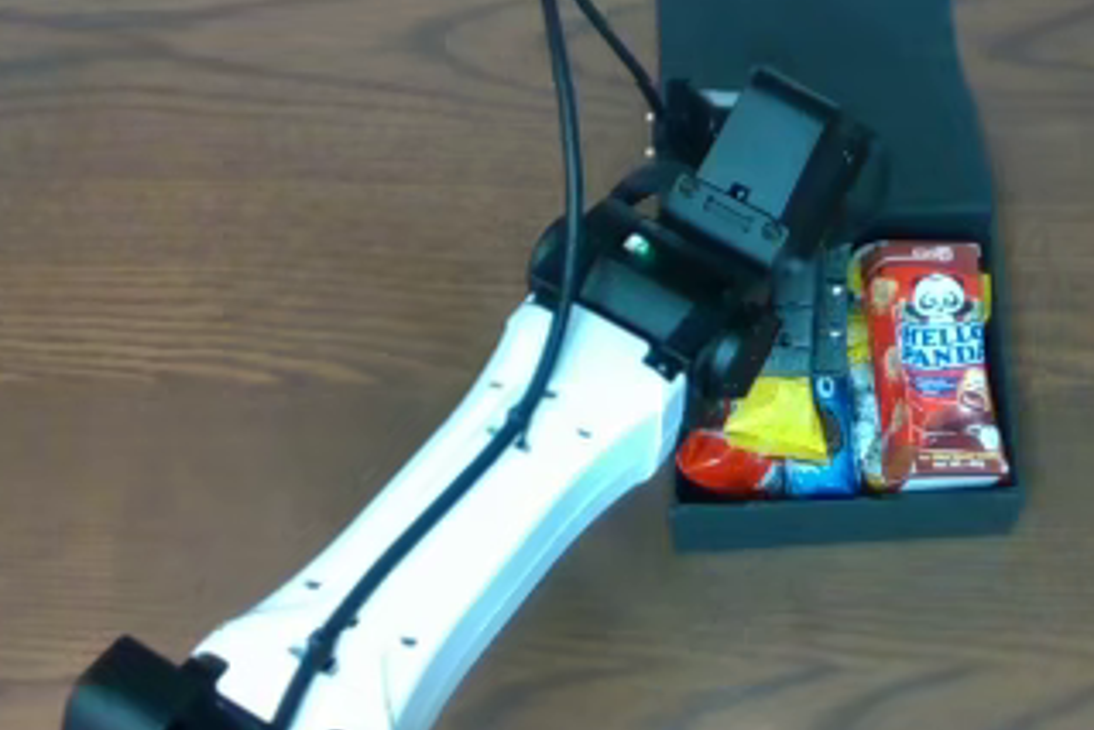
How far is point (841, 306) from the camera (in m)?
0.75
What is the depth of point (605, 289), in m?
0.54
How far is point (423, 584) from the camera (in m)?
0.47
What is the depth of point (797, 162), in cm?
59.3
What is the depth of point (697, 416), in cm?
57.6
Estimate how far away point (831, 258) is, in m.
0.75
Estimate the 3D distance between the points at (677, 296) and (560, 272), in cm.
4.1
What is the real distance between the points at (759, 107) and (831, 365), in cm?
18.5
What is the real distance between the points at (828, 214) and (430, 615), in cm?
25.0
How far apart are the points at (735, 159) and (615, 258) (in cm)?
7.7
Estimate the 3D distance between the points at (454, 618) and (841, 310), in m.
0.33
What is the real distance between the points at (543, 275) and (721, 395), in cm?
7.6
